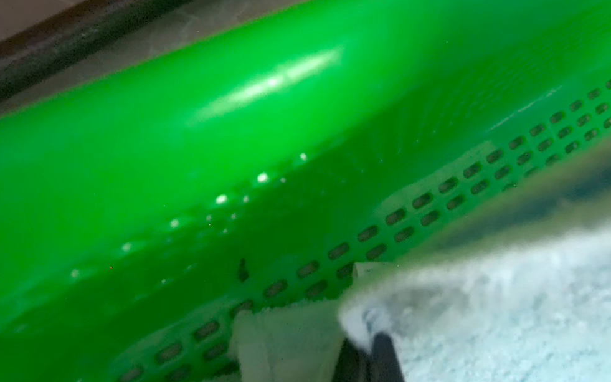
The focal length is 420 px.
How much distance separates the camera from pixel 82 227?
0.06 meters

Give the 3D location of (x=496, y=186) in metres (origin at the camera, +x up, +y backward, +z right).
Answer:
(0.002, -0.156, 0.075)

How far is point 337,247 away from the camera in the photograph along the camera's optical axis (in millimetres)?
150

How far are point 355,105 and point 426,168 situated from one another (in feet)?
0.32

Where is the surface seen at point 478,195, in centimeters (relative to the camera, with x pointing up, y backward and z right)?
(-0.1, -15.5, 6.7)

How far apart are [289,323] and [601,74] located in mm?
163

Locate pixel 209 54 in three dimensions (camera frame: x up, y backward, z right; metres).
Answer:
(0.016, -0.051, -0.011)

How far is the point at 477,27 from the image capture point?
6.1 cm

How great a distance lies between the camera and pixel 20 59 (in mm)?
126

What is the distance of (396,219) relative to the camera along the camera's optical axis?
152mm

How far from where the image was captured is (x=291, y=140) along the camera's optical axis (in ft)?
0.20

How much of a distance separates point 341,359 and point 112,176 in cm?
5.7

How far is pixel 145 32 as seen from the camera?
143 millimetres

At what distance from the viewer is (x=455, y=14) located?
0.06 metres

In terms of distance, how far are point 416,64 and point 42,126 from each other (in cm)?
4.8

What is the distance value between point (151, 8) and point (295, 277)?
0.09m

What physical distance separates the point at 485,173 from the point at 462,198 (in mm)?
13

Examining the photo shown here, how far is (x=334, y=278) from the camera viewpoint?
5.87 inches
